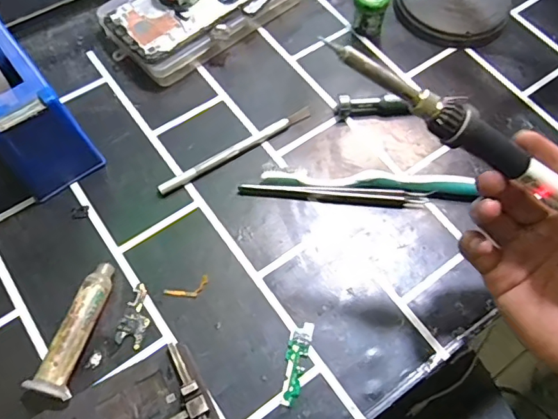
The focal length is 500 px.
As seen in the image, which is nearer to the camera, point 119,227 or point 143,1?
point 119,227

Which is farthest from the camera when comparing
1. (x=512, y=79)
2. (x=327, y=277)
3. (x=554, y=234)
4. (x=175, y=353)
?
(x=512, y=79)

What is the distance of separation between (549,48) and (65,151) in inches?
16.91

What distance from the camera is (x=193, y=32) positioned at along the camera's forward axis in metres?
0.425

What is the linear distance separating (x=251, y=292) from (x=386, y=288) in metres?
0.095

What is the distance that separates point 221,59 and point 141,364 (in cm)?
26.9

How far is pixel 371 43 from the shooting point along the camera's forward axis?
0.456 m

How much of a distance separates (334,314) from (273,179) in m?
0.110

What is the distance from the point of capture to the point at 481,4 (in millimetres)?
460

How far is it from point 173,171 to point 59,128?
86 millimetres

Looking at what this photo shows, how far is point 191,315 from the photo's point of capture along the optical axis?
343mm

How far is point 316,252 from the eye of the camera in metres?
0.363

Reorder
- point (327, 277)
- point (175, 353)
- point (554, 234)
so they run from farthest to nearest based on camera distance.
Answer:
1. point (327, 277)
2. point (175, 353)
3. point (554, 234)

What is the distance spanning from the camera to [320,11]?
47.8 centimetres

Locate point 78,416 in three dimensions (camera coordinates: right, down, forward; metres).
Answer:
(-0.121, 0.126, 0.309)

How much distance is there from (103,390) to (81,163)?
0.159m

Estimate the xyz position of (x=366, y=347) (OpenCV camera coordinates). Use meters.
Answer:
(0.059, 0.092, 0.332)

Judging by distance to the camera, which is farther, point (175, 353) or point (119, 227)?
point (119, 227)

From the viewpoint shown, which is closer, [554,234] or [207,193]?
[554,234]

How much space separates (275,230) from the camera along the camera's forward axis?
0.371 m

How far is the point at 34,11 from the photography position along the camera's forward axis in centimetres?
49.8

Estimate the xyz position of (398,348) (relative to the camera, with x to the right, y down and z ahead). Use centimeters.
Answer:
(8.0, 9.3, 33.1)

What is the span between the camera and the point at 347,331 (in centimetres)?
33.7
